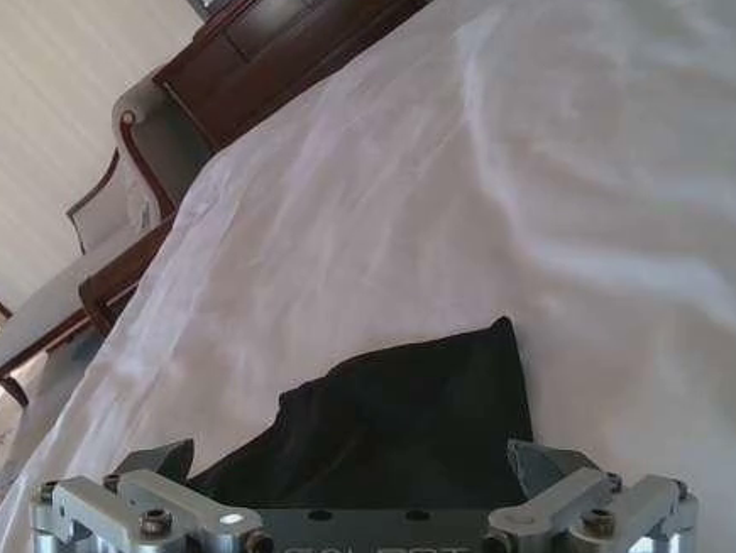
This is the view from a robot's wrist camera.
> what depth is the spot at pixel [313, 156] at
A: 964 mm
B: 421 mm
C: 637 mm
A
> How far is the spot at pixel [486, 501] from me, looking through this camera?
A: 616 mm
B: 1207 mm
C: 2365 mm
D: 314 mm
D
> The spot at pixel [298, 190] is it farther from camera than the spot at pixel [214, 366]?
A: No
B: Yes
B
